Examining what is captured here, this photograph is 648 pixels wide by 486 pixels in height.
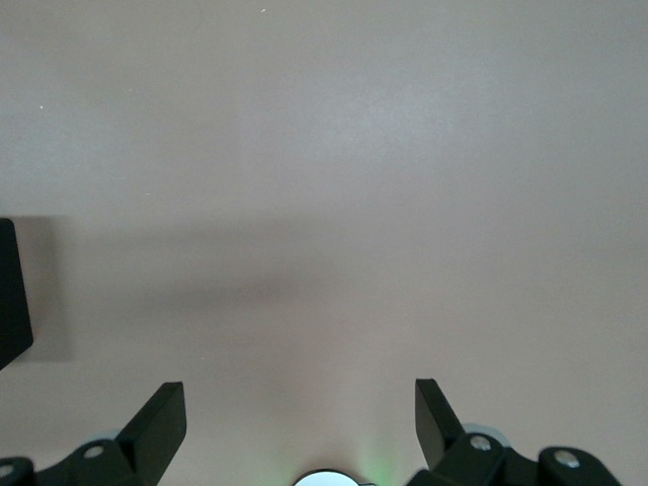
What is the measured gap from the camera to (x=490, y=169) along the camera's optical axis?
60.9 centimetres

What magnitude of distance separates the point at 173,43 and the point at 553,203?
633mm

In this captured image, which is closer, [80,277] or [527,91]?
[527,91]

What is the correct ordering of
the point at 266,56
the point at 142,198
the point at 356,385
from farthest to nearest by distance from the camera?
the point at 356,385, the point at 142,198, the point at 266,56

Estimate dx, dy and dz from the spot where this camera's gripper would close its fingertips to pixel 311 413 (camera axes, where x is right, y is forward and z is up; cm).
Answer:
(-1.7, 53.9, -24.5)

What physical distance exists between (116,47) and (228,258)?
1.169ft

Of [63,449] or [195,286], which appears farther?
[63,449]

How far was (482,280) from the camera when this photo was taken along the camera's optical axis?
0.648 m

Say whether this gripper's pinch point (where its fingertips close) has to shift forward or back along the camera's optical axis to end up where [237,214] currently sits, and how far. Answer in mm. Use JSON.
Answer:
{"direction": "forward", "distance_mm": 464}

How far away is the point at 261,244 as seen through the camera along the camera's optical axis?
0.638 metres

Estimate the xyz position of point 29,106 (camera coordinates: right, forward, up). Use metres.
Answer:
(-0.453, 0.593, 0.210)

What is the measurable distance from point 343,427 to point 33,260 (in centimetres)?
60.4

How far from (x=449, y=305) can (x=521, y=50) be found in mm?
407

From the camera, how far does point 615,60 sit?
57.5 cm

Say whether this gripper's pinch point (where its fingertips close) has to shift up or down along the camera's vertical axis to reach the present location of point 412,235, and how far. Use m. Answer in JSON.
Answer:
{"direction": "up", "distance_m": 0.075}

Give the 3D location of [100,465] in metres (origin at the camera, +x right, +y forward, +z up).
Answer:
(-0.057, 0.098, -0.056)

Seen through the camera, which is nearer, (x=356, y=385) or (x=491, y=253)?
(x=491, y=253)

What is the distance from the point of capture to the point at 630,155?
60.3 centimetres

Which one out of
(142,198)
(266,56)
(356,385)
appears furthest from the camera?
(356,385)

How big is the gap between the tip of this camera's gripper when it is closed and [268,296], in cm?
50.1

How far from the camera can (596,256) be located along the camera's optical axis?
0.638m

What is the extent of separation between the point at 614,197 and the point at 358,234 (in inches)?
16.13

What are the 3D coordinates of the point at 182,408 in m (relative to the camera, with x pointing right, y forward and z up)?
(-0.056, 0.152, -0.064)

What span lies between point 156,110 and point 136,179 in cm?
11.2

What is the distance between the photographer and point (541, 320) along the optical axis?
662 millimetres

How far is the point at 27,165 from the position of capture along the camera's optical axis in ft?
2.005

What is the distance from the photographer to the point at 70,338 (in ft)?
2.213
